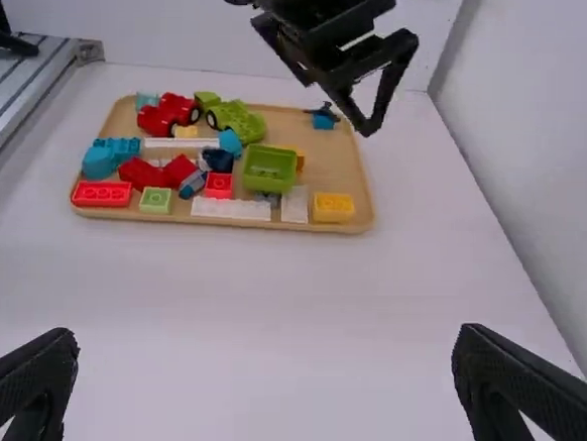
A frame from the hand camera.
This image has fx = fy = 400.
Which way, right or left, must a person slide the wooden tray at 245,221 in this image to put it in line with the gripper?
right
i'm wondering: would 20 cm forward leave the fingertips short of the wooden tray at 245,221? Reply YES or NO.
YES
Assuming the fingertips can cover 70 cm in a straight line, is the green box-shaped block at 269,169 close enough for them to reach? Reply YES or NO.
YES
